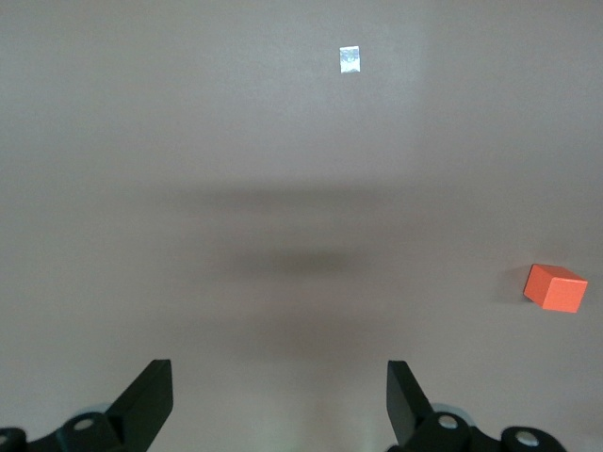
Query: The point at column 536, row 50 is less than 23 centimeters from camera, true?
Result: No
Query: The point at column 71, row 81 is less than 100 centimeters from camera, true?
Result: Yes
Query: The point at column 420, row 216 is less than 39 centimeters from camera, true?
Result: No
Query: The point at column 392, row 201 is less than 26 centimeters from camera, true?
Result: No
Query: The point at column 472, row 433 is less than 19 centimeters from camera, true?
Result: Yes
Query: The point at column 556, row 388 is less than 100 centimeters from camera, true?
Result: Yes
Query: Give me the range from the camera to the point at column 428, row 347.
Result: Around 57.3 centimeters
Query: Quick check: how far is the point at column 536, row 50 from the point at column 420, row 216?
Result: Around 24.8 centimeters
